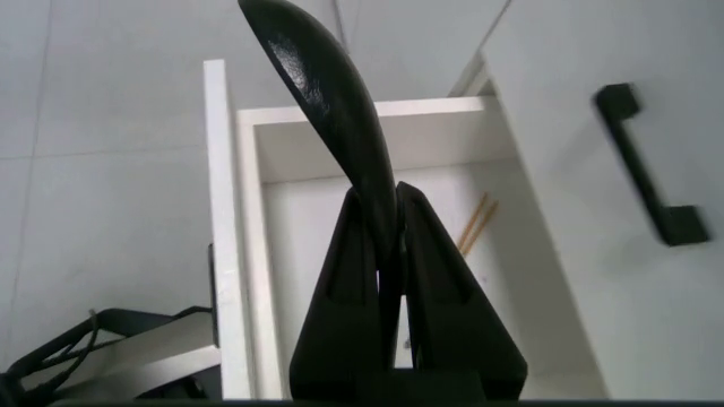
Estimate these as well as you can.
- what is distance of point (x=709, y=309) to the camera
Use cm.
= 19.2
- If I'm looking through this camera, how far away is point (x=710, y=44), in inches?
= 7.1
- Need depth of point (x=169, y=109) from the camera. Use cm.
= 85.8
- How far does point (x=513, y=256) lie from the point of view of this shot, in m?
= 0.474
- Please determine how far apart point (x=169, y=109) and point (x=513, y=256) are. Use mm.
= 811
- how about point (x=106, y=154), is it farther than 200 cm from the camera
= no
